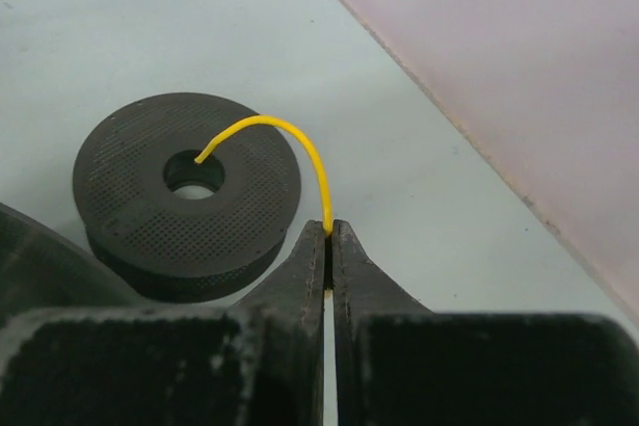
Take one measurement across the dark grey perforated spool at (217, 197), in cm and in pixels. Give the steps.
Actual size: about 18.7 cm
Edges: (75, 197), (298, 197)
Apparent size = 298 - 75 = 223 px
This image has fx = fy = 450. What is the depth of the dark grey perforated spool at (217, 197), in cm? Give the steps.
Depth = focal length * actual size / apparent size = 450 * 18.7 / 223 = 37.7 cm
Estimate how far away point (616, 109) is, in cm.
48.9
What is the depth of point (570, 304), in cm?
51.9
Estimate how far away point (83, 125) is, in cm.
47.7
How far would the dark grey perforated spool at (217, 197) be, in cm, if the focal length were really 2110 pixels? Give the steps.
Depth = focal length * actual size / apparent size = 2110 * 18.7 / 223 = 176.9 cm
